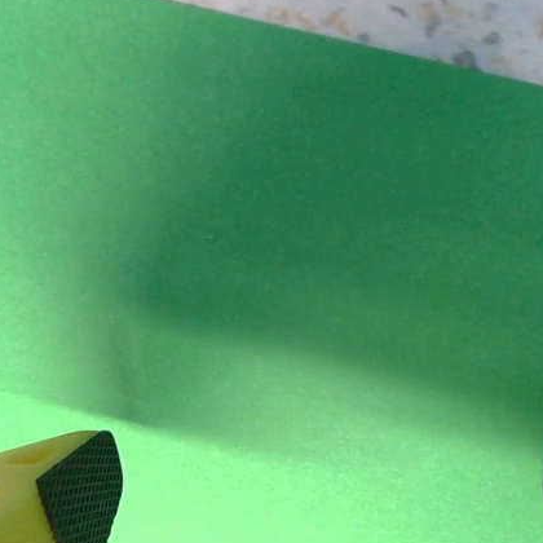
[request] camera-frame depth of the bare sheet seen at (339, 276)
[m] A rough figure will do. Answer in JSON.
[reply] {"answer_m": 0.09}
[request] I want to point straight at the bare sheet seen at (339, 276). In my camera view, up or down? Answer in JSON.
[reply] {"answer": "up"}
